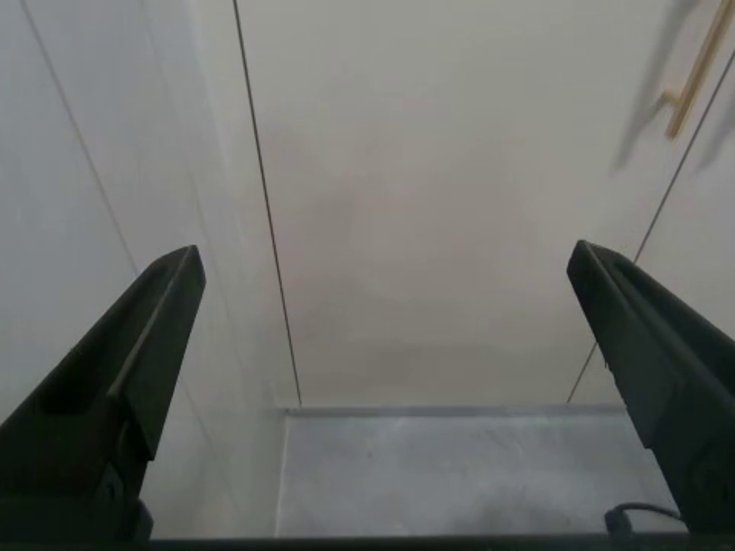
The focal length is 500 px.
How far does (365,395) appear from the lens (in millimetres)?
731

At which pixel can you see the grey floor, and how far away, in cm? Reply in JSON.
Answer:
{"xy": [478, 458], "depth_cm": 78.4}

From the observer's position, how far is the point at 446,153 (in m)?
0.44

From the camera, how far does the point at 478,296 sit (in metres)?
0.58

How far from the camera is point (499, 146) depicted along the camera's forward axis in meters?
0.44

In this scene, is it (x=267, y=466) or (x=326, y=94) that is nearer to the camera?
(x=326, y=94)

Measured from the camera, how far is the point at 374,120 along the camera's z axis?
1.362ft

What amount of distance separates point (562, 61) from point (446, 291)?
0.883ft

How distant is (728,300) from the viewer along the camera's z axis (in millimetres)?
586

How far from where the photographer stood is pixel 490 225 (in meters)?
0.51

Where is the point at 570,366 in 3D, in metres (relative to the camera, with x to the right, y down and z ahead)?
(0.282, 0.127, 0.698)

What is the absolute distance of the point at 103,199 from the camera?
231mm

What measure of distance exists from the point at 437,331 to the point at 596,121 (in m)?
0.30

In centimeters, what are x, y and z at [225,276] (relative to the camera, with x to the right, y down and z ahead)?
(-13.2, 0.1, 45.6)

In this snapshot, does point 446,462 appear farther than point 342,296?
Yes

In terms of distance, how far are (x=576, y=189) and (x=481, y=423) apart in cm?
47.2

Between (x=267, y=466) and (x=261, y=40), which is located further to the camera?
(x=267, y=466)

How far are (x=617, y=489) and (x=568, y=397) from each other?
0.16 meters
